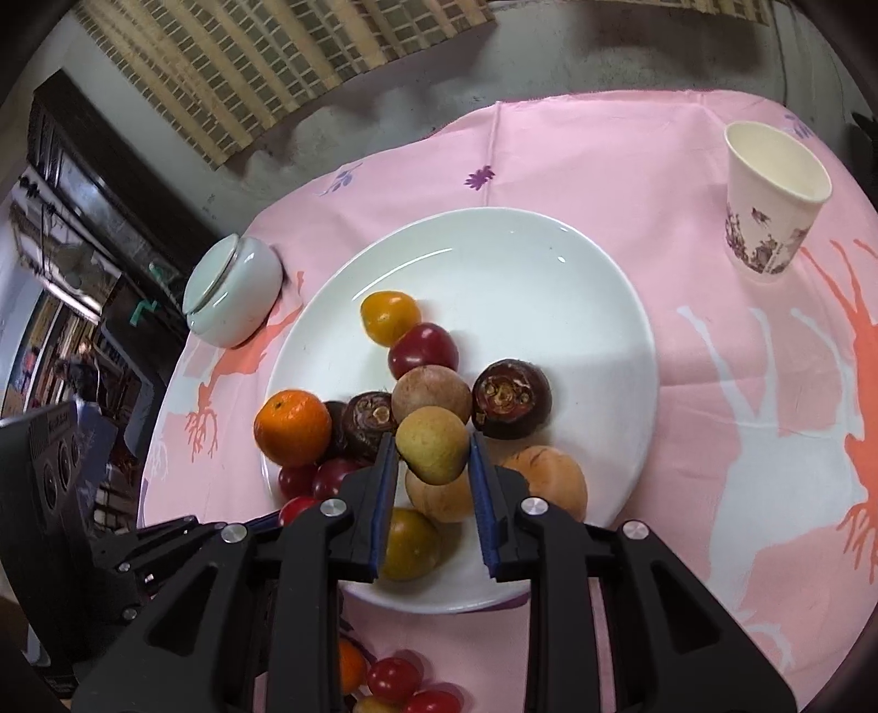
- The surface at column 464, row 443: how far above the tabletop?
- 66 mm
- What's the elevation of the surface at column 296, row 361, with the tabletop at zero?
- 16 mm
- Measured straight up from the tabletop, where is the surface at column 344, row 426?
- 35 mm
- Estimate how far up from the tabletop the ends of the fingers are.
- 56 mm
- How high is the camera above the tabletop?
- 177 mm
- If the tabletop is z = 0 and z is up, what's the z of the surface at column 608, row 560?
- 89 mm
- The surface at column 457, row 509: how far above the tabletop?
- 30 mm
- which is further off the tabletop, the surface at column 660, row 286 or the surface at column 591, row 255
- The surface at column 591, row 255
